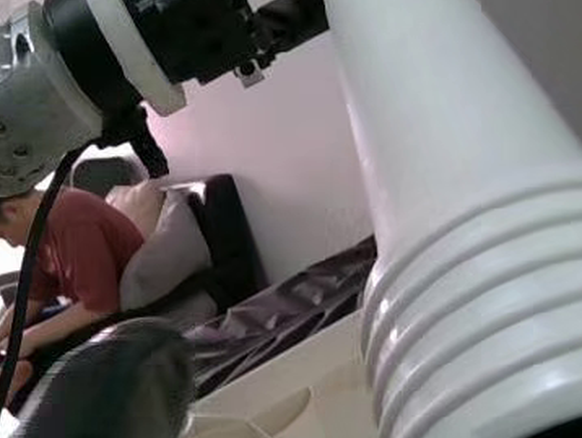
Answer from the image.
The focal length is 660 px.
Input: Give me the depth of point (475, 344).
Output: That's 7.1 cm.
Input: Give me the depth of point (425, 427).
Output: That's 7.0 cm.
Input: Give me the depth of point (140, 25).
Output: That's 20.9 cm.
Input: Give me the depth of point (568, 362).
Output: That's 6.7 cm.
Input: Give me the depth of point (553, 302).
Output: That's 7.3 cm.
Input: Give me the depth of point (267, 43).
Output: That's 23.2 cm.
